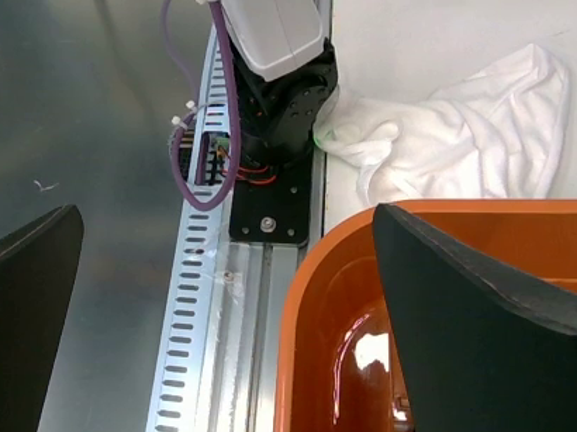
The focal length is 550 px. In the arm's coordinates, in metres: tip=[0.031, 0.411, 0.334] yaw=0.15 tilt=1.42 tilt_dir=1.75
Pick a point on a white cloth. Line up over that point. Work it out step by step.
White cloth: pixel (483, 138)
Spot straight below the gripper: (283, 340)
Offset right in the image ≈ 0.166 m
Offset up in the image ≈ 0.189 m
Image right, in the arm's axes = (cos(yaw), sin(yaw)) = (cos(0.15), sin(0.15)) = (0.989, 0.149)
Image up, in the arm's axes = (-sin(yaw), cos(yaw)) = (-0.149, 0.989)
Move = offset right * image right + offset up * image up = 0.166 * (0.989, 0.149) + 0.189 * (-0.149, 0.989) = (0.136, 0.212) m
Target = tip + move = (0.031, 0.411) + (0.136, 0.212) = (0.167, 0.623) m
Distance to move = sqrt(0.136^2 + 0.212^2) = 0.252 m
Lined up before the move (within 0.02 m)? 0.252 >= 0.02, so no
